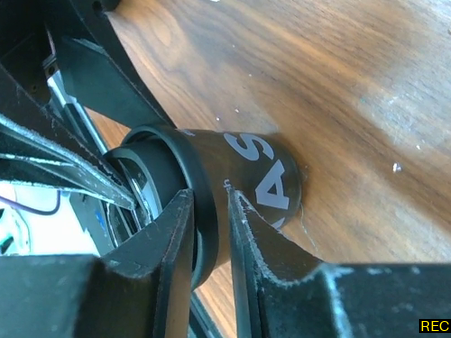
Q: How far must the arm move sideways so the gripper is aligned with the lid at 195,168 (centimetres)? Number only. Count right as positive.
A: -0.7
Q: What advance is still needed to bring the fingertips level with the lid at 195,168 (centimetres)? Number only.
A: 1.1
